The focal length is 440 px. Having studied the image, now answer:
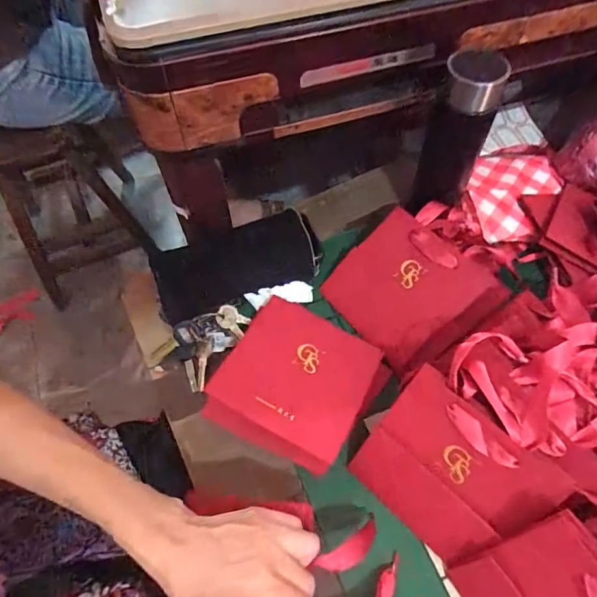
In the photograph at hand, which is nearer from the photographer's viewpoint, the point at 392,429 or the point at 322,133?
the point at 392,429

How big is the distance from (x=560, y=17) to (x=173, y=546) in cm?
61.6

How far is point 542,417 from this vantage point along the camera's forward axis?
0.33m

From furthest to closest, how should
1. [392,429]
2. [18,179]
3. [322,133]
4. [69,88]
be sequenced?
[18,179]
[69,88]
[322,133]
[392,429]

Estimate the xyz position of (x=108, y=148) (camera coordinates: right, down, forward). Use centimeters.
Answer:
(-54.2, -42.9, 126.1)

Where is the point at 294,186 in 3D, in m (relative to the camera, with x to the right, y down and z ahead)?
(-0.005, -0.153, 0.600)

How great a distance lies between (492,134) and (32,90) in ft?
2.30

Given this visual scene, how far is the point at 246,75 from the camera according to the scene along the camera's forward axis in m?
0.40

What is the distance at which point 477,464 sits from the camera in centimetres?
36.7

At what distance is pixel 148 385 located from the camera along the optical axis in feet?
3.34

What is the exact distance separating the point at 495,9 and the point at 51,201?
1145mm

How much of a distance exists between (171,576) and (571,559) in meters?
0.28

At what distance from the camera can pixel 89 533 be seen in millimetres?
432

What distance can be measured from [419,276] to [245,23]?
299 millimetres

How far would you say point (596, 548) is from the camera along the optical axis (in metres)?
0.30

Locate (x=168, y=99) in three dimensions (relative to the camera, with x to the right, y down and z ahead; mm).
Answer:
(-121, -185, 409)

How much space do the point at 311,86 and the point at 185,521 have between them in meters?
0.40

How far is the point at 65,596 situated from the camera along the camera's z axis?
0.38 meters

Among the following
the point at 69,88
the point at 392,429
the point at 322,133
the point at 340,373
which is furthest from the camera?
the point at 69,88

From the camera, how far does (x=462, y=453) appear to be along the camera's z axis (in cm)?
37.2

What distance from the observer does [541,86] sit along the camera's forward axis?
62.9 cm

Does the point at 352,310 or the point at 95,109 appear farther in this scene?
the point at 95,109

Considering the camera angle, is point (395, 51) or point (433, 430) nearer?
point (433, 430)
